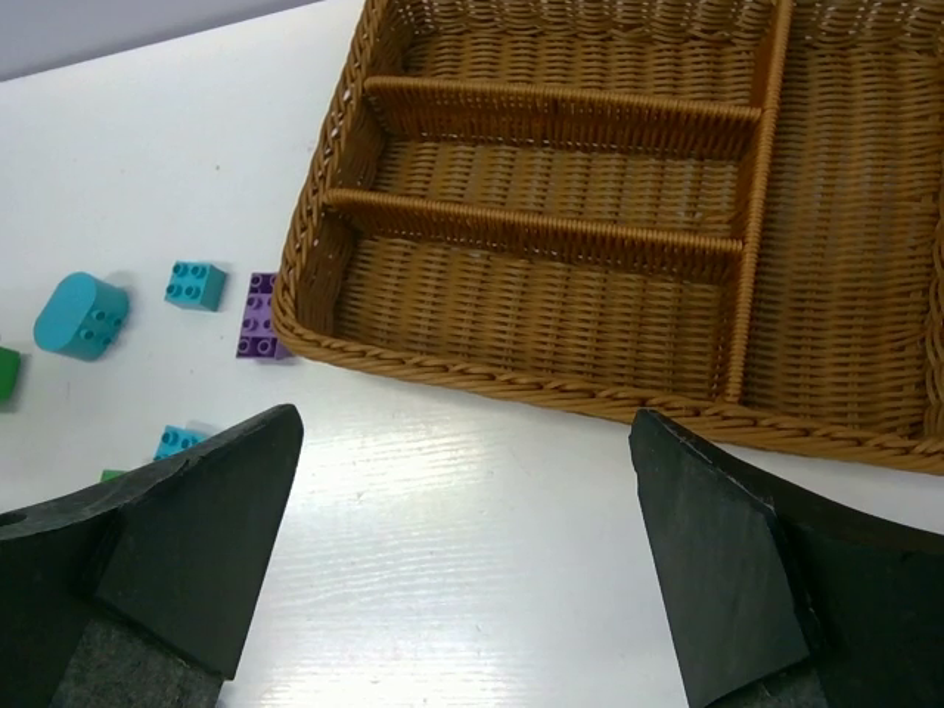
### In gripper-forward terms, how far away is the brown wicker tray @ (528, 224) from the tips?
Approx. 19.2 cm.

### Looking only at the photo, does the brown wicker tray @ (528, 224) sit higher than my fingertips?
Yes.

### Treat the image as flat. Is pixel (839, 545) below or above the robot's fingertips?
In the image, pixel (839, 545) is below the robot's fingertips.

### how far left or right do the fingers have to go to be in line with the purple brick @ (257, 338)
About 15.1 cm left, I think.

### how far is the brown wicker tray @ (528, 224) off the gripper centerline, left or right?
Should be 3.0 cm right.

